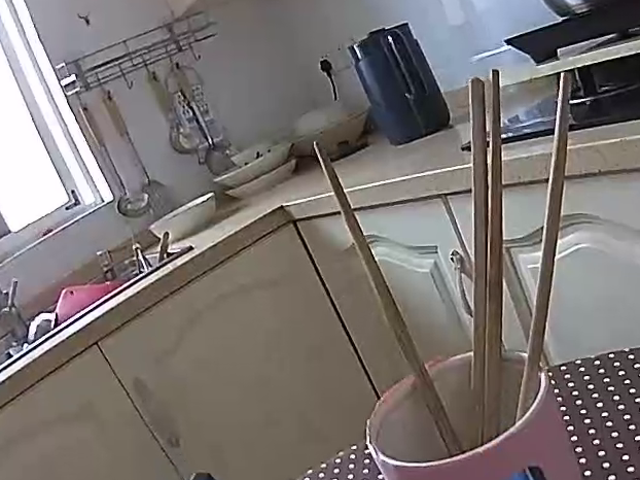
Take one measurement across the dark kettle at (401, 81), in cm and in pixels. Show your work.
Actual size ≈ 13.4 cm
Edges: (366, 95), (432, 70)
Apparent size = √((432 − 366)² + (95 − 70)²) = 71 px
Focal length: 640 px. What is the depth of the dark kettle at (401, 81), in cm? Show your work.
Distance from the camera = focal length × actual size / apparent size = 640 × 13.4 / 71 = 120.8 cm
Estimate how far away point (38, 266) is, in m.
1.36
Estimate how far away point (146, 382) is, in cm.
99.4
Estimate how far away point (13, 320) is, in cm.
121.3
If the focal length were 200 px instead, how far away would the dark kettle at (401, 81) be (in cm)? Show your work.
Distance from the camera = focal length × actual size / apparent size = 200 × 13.4 / 71 = 37.7 cm
